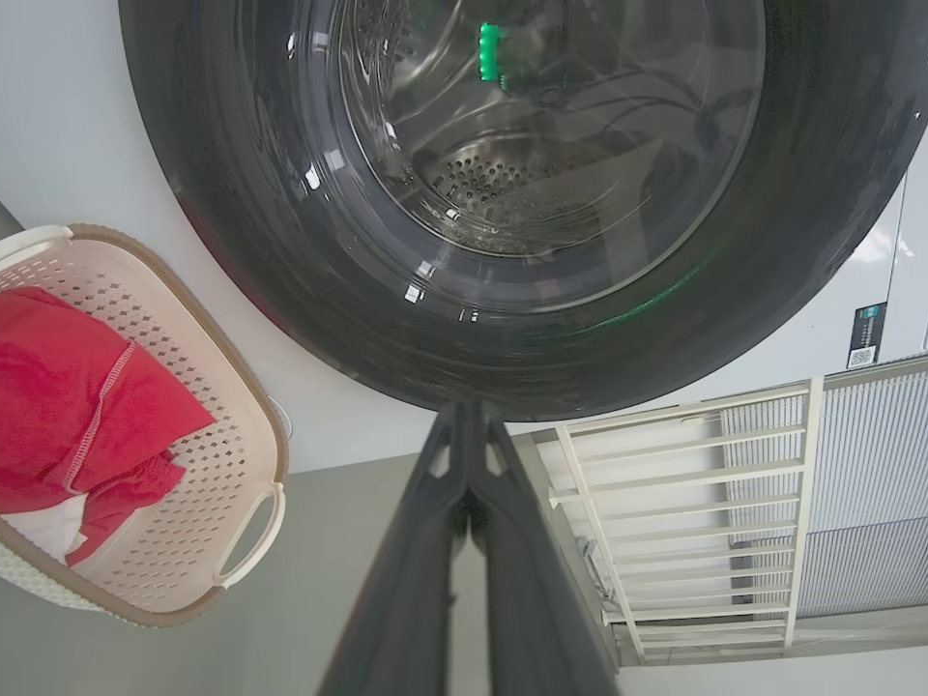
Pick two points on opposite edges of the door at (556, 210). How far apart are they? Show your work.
Physical size ≈ 47.6 cm
Opposite edges: (186, 210), (883, 210)
Size in the image = 883 - 186 = 697 px
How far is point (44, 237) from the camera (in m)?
0.32
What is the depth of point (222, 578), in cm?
39.2
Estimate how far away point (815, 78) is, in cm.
26.9
